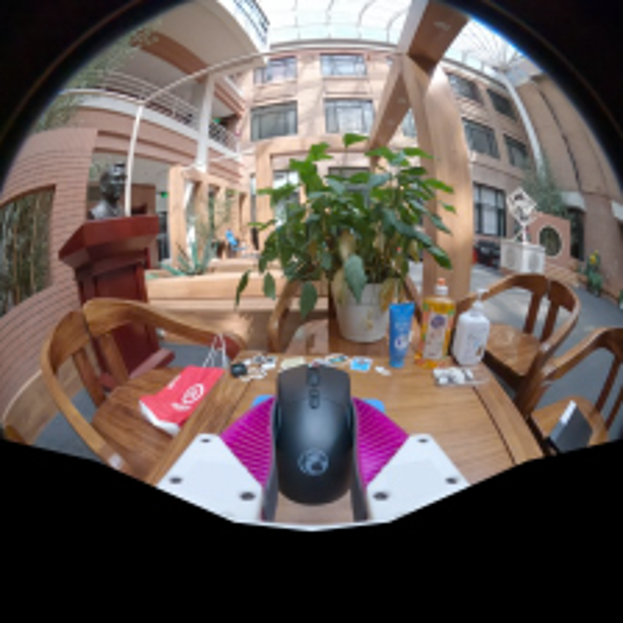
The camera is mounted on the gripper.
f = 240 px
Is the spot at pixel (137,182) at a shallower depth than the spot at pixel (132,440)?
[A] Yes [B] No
[B]
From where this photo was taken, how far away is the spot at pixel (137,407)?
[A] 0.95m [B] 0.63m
[B]
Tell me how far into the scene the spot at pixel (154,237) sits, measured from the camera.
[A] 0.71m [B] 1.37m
[B]
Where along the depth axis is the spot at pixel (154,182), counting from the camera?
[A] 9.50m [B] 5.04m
[B]
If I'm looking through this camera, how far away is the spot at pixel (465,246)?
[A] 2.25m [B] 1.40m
[B]
